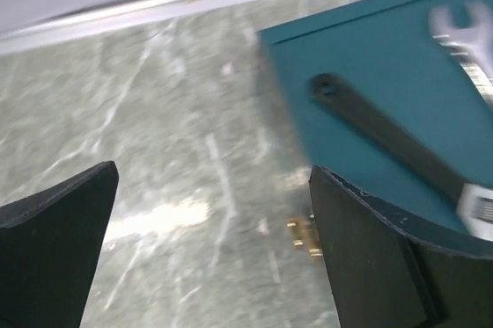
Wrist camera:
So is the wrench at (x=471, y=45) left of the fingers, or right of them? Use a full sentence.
In the photo, the wrench at (x=471, y=45) is found to the right of the gripper.
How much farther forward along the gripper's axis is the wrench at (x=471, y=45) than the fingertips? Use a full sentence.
Only counting the approach direction, the wrench at (x=471, y=45) is forward of the fingertip plane by 13.6 cm.
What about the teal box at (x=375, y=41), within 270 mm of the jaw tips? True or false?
True.
